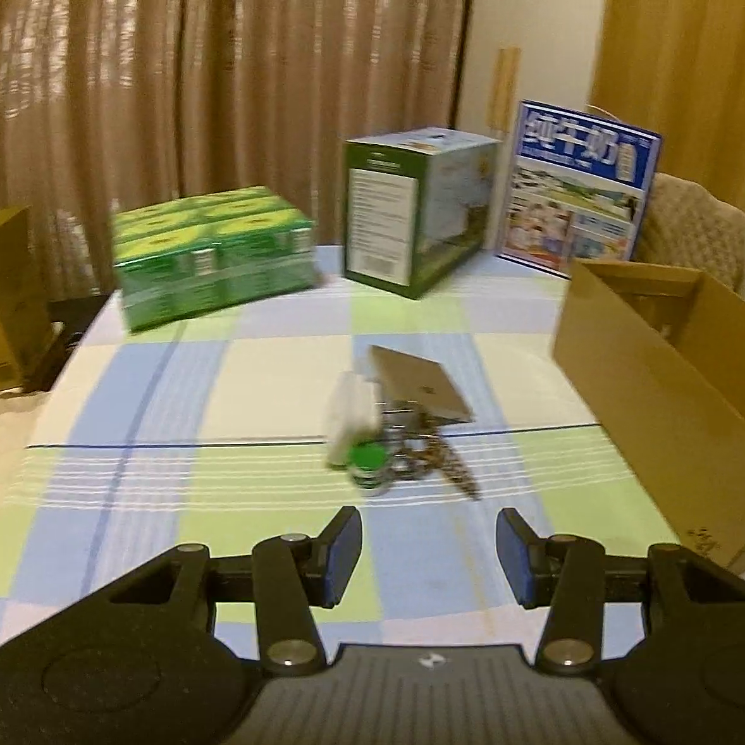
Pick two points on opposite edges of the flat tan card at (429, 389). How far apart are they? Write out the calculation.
Actual span ≈ 10.5 cm
Edge pixels: (370, 364), (470, 407)
Apparent span = √((470 − 370)² + (407 − 364)²) = 109 px
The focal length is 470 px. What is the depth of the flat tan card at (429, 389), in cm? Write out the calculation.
Depth = focal length × actual span ÷ apparent span = 470 × 10.5 ÷ 109 = 45.3 cm
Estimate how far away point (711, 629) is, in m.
0.059
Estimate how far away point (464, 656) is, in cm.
6.1
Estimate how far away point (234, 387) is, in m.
0.453
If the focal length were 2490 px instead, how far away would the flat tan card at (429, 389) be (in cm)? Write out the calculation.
Depth = focal length × actual span ÷ apparent span = 2490 × 10.5 ÷ 109 = 239.9 cm
